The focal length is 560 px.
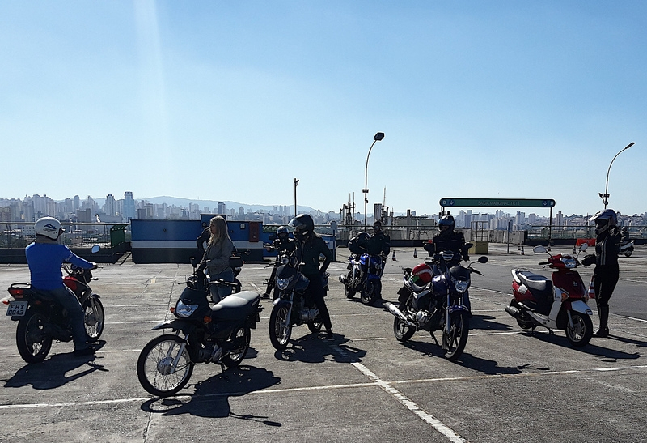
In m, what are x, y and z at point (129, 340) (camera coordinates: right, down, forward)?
(-2.90, 1.78, 8.33)

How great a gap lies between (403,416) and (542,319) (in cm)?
440

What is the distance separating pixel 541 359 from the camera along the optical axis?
7.16m

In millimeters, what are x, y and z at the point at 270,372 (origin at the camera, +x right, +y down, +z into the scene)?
(-616, 1758, 6469)

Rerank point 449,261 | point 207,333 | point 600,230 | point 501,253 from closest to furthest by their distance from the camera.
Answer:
point 207,333 < point 449,261 < point 600,230 < point 501,253

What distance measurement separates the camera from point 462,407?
5.16 m

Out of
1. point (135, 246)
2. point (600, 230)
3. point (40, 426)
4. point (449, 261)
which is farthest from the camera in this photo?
point (135, 246)

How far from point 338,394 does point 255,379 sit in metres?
1.10

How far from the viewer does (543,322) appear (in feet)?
27.7

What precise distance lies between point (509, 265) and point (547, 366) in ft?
63.4

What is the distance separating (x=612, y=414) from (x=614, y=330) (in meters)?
4.78

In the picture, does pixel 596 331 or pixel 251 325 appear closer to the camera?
pixel 251 325

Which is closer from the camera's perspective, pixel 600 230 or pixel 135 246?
pixel 600 230

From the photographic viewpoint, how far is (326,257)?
27.4ft

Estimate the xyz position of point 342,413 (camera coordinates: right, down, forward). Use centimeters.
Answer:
(17, 173, 501)

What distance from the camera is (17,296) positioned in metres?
6.80

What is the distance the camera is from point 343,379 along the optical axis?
614cm

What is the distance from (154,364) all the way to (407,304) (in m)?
4.06

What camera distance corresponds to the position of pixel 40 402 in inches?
211

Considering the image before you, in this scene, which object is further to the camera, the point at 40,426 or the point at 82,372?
the point at 82,372

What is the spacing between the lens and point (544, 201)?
5141 centimetres

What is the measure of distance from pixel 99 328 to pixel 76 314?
48.2 inches

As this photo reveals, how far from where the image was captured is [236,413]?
5.04m
